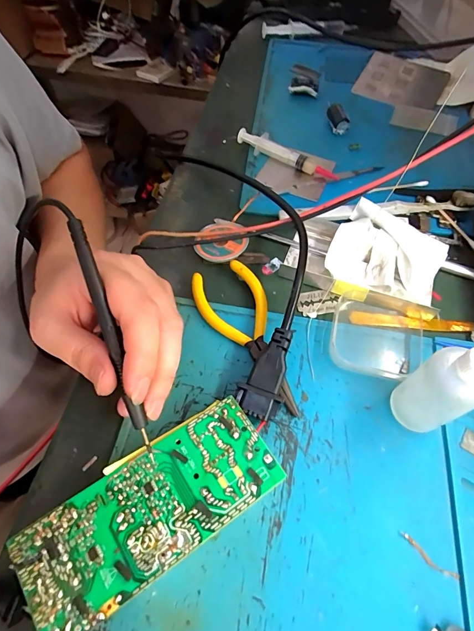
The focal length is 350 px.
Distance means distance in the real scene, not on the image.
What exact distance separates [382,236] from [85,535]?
0.952 ft

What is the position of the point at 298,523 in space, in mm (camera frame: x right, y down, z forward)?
(36, 121, 199)

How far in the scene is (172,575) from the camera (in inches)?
7.31

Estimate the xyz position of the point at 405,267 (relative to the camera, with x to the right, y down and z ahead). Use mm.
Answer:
(140, -39, 287)

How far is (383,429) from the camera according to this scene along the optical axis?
8.96 inches

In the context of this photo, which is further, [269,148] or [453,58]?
[453,58]

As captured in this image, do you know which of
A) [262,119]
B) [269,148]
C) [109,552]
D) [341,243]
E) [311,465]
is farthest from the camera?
[262,119]

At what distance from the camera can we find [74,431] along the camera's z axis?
22.6cm

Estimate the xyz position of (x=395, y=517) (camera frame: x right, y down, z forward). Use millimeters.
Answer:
(94, 119, 200)

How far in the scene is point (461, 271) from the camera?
0.969ft

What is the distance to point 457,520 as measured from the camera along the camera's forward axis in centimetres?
19.9

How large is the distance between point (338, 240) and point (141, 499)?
0.246 meters

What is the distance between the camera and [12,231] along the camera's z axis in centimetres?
24.7

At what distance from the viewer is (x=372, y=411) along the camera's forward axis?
23.4 cm

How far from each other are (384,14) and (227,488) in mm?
721

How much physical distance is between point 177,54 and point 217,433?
1.074m

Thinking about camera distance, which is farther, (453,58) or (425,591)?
(453,58)

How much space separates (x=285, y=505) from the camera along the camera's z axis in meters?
0.203

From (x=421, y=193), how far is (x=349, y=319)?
16.8 cm

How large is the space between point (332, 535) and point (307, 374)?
0.326ft

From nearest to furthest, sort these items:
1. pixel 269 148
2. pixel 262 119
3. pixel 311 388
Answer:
pixel 311 388, pixel 269 148, pixel 262 119

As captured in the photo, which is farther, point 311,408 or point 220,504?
point 311,408

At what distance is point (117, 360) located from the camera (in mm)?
184
